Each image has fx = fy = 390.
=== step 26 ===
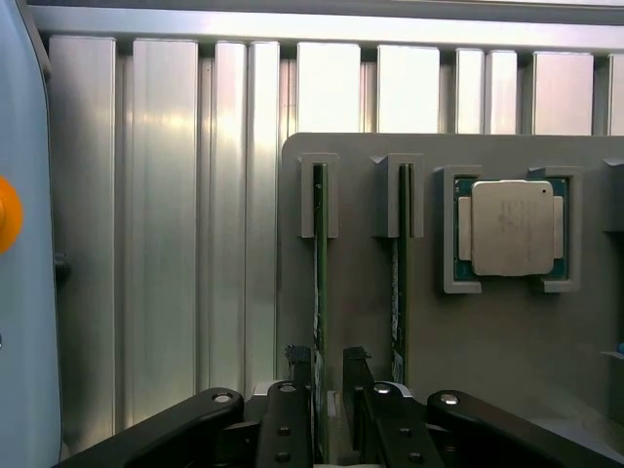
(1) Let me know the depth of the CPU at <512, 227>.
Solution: 17.2 centimetres
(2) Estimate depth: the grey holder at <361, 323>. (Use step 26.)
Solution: 18.4 centimetres
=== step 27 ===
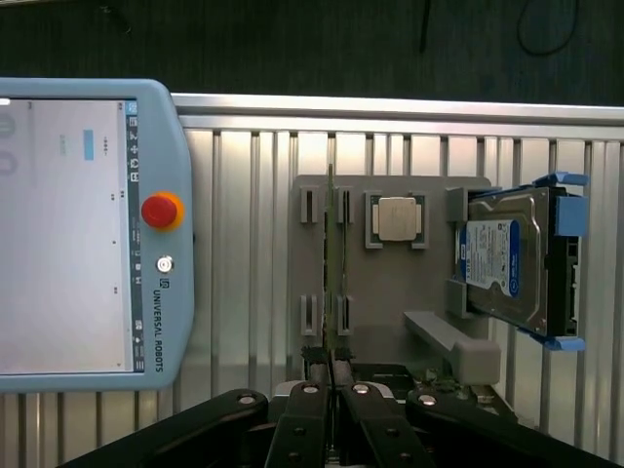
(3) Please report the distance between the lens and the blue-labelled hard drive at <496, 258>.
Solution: 31.2 centimetres
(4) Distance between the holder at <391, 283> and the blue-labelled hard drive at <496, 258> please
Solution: 11.4 centimetres
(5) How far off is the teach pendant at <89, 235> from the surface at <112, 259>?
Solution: 3.2 centimetres
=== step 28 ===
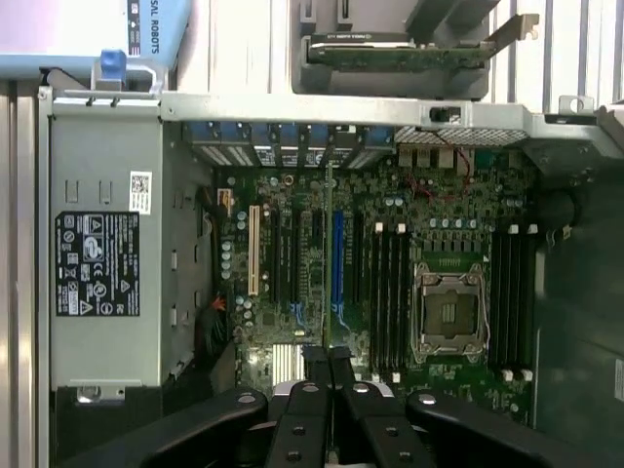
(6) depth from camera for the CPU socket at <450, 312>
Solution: 39.0 centimetres
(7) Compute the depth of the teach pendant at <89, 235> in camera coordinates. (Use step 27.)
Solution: 36.4 centimetres
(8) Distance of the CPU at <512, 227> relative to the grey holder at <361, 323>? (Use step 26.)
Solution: 8.1 centimetres
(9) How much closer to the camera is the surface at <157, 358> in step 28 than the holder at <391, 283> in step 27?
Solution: 16.2 centimetres
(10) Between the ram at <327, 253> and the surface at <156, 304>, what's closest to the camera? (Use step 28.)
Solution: the surface at <156, 304>
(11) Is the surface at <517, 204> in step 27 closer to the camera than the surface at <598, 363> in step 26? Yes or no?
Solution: no
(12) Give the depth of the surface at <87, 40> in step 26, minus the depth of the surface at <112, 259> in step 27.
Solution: -18.0 centimetres
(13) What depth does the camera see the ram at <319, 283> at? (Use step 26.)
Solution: 16.8 centimetres
